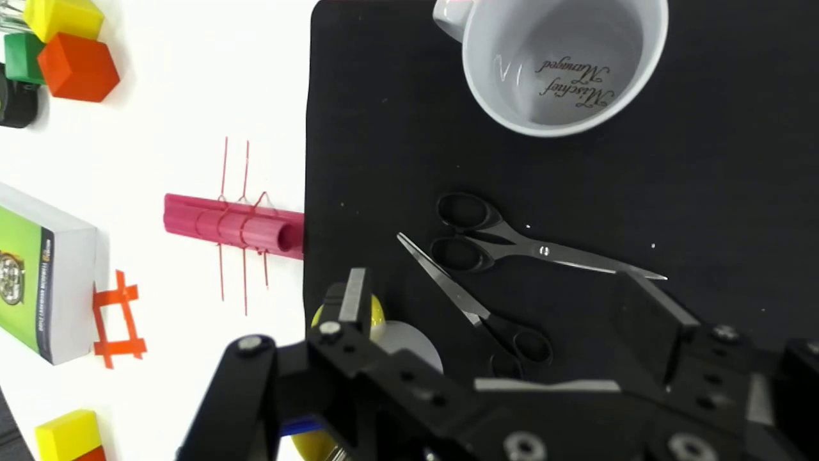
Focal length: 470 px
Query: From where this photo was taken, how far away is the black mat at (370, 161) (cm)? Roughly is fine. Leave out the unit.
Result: 38
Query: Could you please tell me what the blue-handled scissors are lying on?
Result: The scissors' handles are black, not blue; they're on a black surface.
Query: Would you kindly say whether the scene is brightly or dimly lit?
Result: It's brightly lit.
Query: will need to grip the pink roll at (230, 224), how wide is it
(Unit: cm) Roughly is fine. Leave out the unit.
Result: 4
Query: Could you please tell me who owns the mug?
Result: I'm afraid the photo can't tell me who owns it.
